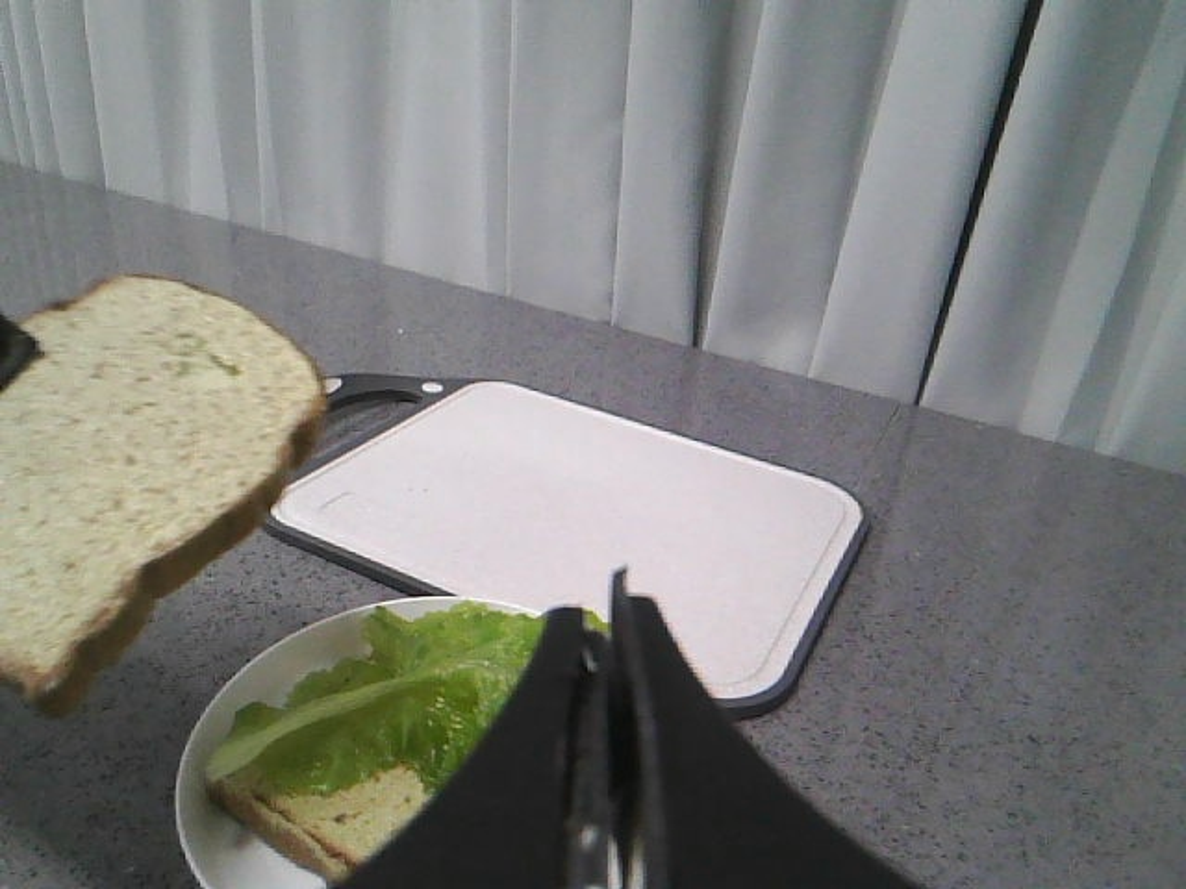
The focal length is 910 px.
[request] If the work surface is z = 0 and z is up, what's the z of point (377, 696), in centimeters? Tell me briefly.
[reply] It's 4.2 centimeters up.
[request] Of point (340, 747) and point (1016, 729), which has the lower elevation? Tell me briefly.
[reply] It's point (1016, 729).
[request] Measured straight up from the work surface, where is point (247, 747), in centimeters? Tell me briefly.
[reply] Its height is 4.0 centimeters.
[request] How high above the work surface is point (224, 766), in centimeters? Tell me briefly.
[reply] Its height is 3.0 centimeters.
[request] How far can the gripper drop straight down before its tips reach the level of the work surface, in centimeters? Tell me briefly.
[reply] The drop is 21.6 centimeters.
